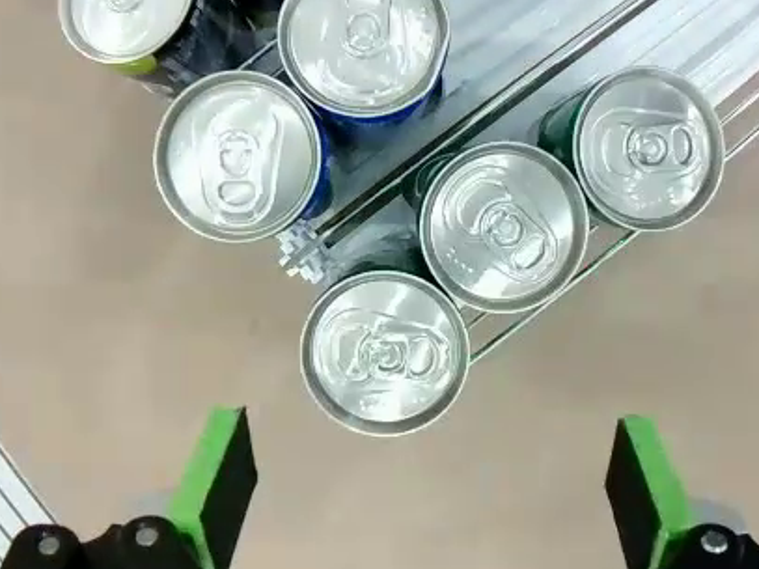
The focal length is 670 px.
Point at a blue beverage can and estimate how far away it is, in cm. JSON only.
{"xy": [364, 23], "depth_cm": 19.5}
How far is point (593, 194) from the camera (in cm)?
20.3
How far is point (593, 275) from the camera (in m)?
0.347
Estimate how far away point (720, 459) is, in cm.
35.8
